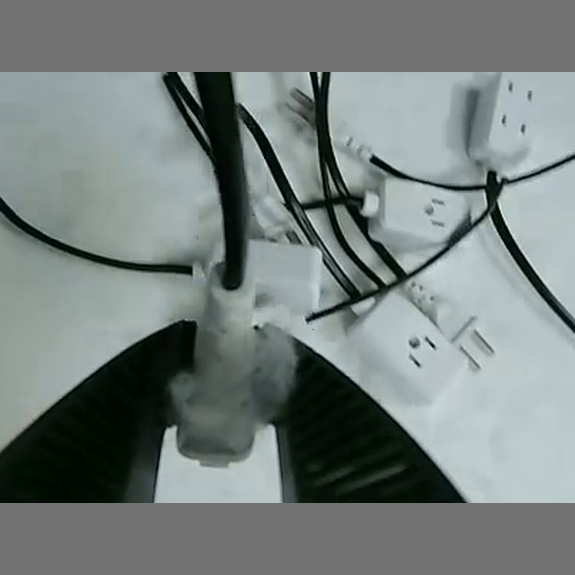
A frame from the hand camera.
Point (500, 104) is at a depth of 34.8 cm.
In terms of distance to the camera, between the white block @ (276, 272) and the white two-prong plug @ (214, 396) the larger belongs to the white block.
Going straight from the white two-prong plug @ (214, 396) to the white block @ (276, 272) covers 16.5 cm.
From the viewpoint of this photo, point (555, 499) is 31.3 cm away.
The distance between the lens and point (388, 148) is 34.5 cm.
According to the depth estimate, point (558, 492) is 31.4 cm from the camera.
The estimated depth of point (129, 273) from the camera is 28.8 cm.
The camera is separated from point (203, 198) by 30.8 cm.
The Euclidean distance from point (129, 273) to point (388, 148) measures 15.4 cm.
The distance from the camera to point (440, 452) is 30.3 cm.
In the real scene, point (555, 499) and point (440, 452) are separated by 6.1 cm, point to point.
